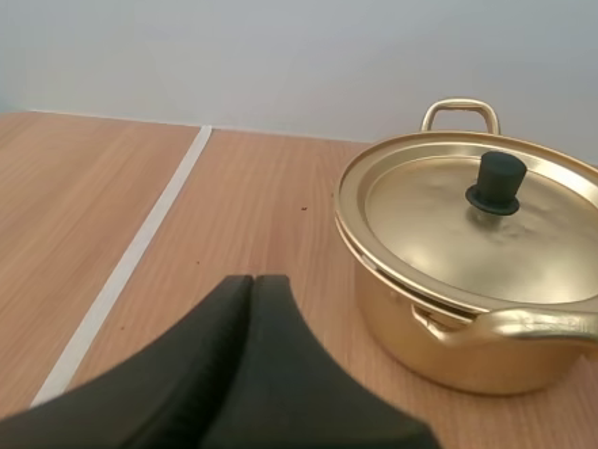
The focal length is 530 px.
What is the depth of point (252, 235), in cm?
37.0
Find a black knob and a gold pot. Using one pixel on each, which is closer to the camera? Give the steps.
Black knob: at (498, 181), depth ~ 26.8 cm
Gold pot: at (499, 286), depth ~ 23.3 cm
Depths: 23.3 < 26.8
Closer: gold pot
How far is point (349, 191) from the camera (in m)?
0.290
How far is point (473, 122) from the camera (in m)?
0.476
